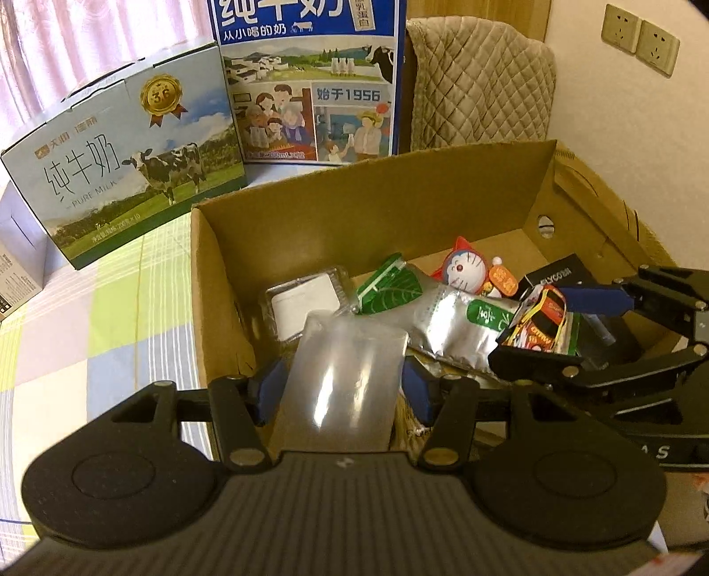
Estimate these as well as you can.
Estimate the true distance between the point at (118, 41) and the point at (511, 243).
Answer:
Looks like 133.4 cm.
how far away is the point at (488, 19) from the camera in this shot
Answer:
The point at (488, 19) sits about 42.1 cm away.
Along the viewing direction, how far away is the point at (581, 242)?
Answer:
The camera is 27.0 cm from the point at (581, 242).
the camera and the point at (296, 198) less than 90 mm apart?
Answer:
No.
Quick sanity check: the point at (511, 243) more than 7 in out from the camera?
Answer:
Yes.
